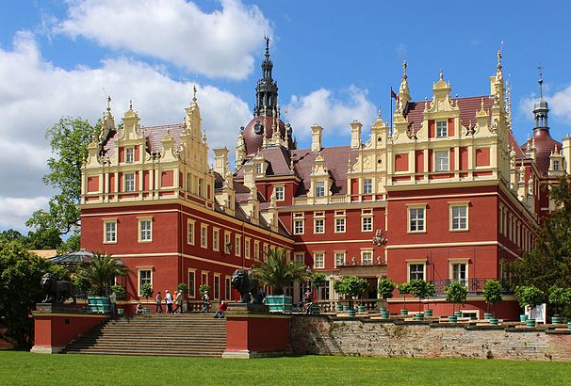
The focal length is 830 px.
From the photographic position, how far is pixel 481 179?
4507 cm

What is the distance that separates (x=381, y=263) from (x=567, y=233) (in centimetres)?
1478

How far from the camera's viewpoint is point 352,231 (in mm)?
63922

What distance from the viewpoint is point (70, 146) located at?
64.4 metres

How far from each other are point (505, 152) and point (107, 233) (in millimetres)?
25052

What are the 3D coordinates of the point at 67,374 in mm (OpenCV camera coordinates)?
(-6147, 5114, 23801)

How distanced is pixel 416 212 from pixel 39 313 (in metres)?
21.1

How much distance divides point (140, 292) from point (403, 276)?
16.0 m

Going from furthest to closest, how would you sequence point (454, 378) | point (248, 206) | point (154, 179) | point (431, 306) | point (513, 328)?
1. point (248, 206)
2. point (154, 179)
3. point (431, 306)
4. point (513, 328)
5. point (454, 378)

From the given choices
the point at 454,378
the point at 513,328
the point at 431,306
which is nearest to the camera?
the point at 454,378

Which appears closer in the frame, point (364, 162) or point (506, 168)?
point (506, 168)

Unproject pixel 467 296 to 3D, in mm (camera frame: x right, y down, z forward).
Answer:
(9472, 5363, 42908)

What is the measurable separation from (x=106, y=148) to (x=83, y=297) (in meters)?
12.3

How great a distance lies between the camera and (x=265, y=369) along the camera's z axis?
26077 millimetres

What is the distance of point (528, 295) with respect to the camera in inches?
1491

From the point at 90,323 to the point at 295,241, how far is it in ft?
94.9

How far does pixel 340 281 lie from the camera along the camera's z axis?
1668 inches

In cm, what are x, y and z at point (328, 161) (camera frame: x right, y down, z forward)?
(355, -261, 6856)

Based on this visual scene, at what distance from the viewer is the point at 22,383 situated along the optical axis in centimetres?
2107

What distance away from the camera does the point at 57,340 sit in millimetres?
36694

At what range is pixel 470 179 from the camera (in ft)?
149

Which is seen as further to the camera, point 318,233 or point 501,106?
point 318,233

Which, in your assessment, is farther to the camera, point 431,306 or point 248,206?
point 248,206
